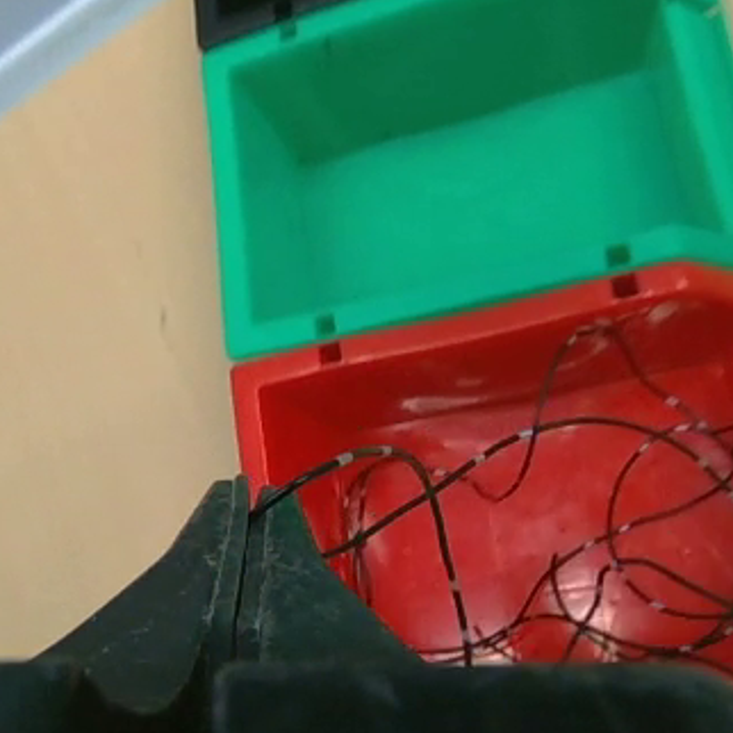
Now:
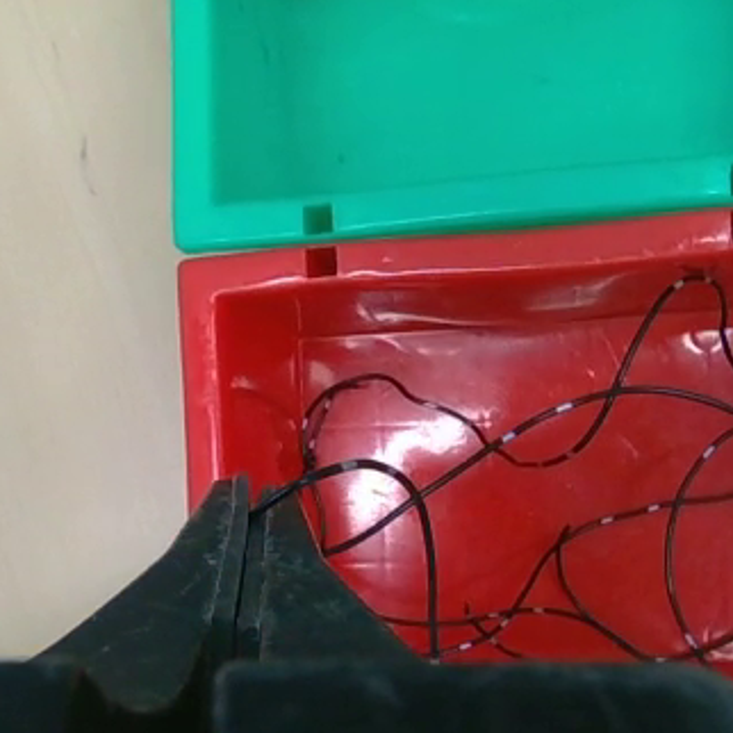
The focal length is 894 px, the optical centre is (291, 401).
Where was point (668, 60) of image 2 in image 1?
[590, 196]
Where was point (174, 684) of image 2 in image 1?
on the gripper
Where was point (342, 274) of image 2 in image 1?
[345, 360]
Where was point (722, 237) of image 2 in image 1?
[607, 297]
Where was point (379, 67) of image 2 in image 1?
[376, 230]
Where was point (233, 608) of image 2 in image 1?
on the gripper
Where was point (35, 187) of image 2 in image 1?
[127, 350]
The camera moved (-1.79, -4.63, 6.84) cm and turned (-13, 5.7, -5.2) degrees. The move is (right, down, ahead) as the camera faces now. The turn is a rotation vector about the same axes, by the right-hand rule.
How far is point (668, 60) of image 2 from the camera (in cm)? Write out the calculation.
In image 1: (590, 196)
Lens distortion: small
With the camera's turn undone = (590, 196) rotated by (13, -5.7, 5.2) degrees = (540, 3)
Disparity in x = 540 - 668 = -128 px
Pixels from centre = 540 - 291 = 249 px
Depth = (focal length × move right - pixels from centre × move ahead) / disparity = (894 × (-1.79) - 249 × 6.84) / (-128) = (-1600.26 - 1703.16) / (-128) = -3303.42 / (-128) = 25.8 cm
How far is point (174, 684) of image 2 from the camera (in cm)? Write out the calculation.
In image 1: it moves with the camera, so can't triangulate
Depth ≈ 7.0 cm
